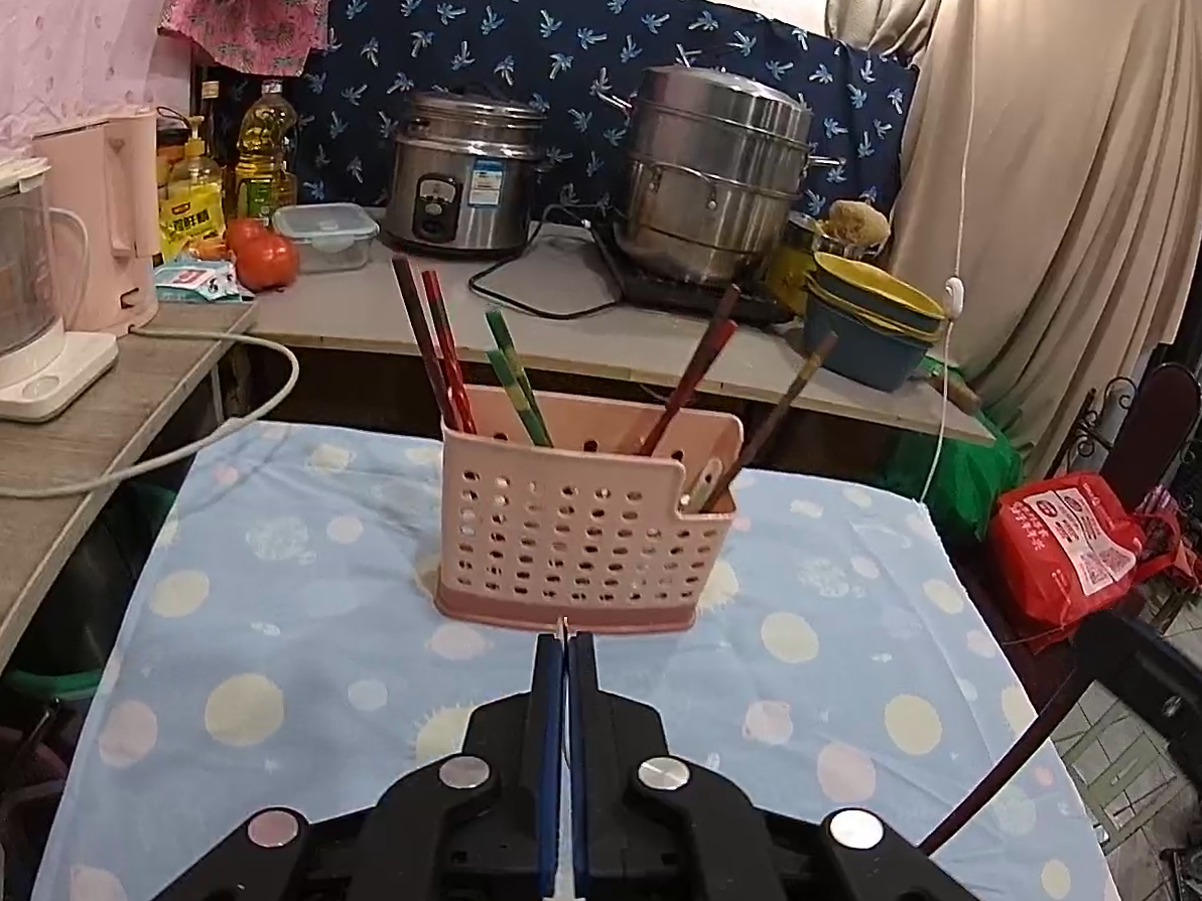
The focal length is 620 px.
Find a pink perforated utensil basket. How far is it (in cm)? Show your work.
Location: (583, 533)
Endpoints: (443, 500), (727, 531)
Apparent size = sqrt((727 - 443)^2 + (531 - 500)^2) = 286 px
Real size ≈ 17.8 cm
Distance = focal length * real size / apparent size = 620 * 17.8 / 286 = 38.6 cm
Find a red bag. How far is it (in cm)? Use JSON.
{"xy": [1065, 547], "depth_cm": 84.7}
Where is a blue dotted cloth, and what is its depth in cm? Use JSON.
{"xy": [287, 660], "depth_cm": 35.5}
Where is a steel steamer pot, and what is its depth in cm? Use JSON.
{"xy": [717, 151], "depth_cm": 74.4}
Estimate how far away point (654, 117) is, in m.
0.77
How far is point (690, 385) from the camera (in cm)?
36.3
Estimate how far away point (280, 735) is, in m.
0.31
